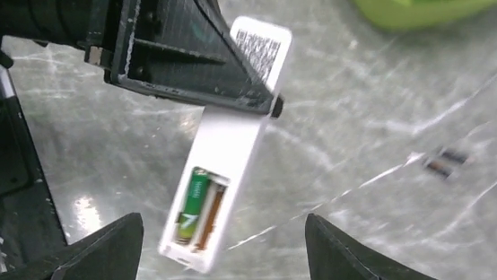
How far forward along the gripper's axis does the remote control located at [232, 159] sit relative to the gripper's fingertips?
5.6 cm.

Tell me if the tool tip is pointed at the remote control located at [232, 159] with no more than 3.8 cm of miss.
Yes.

